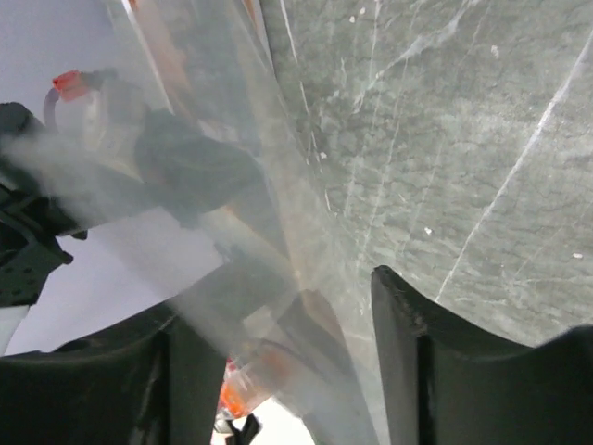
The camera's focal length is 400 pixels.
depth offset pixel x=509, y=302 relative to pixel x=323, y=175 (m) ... -0.11
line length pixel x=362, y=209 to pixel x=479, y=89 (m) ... 0.16
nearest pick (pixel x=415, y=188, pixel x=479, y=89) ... pixel x=479, y=89
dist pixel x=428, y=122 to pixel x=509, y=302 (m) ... 0.13
